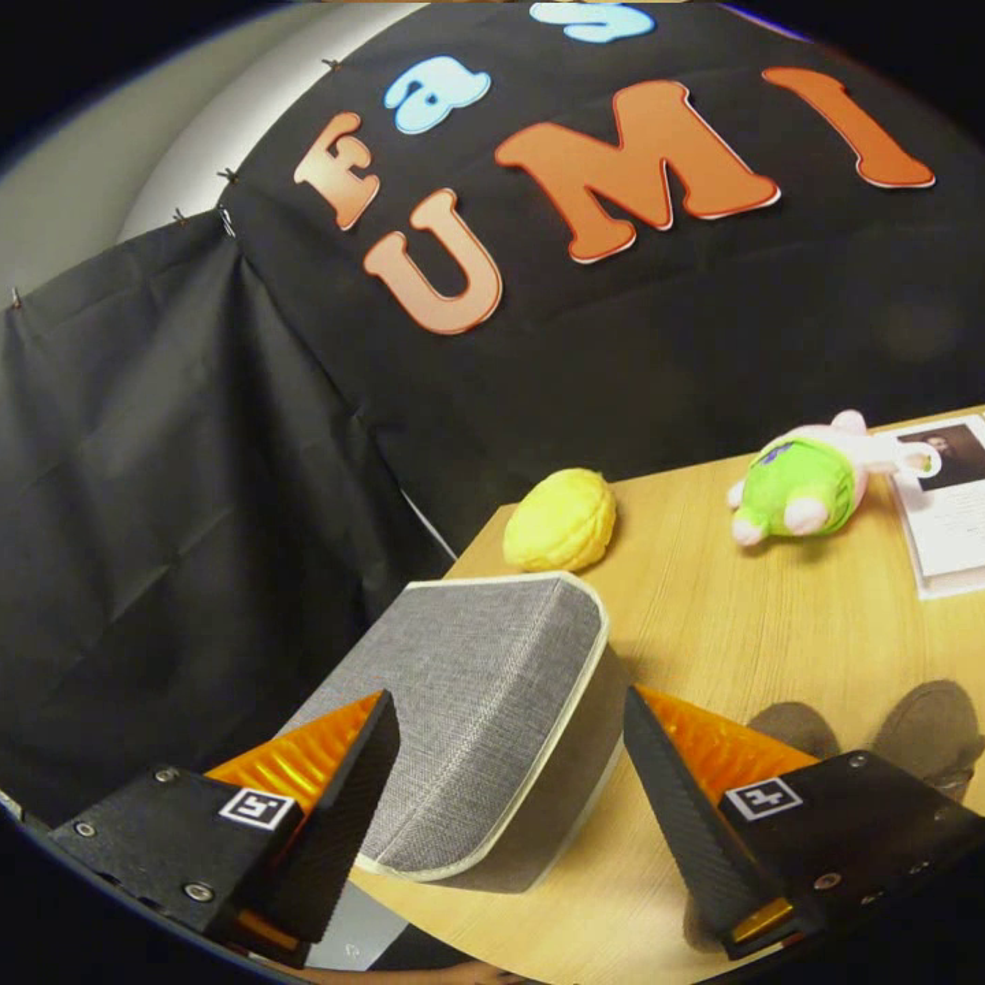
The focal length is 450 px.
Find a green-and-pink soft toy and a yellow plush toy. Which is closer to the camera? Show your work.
Green-and-pink soft toy: pixel (809, 482), depth: about 32.4 cm
Yellow plush toy: pixel (561, 520), depth: about 56.3 cm
Compare the depths: 32.4 < 56.3
Closer: green-and-pink soft toy
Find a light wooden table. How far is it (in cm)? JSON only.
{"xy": [825, 643], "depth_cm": 29.2}
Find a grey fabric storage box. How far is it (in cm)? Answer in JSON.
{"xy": [476, 712], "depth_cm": 22.0}
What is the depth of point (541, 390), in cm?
80.4
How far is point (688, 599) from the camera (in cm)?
43.1
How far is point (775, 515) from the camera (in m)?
0.367
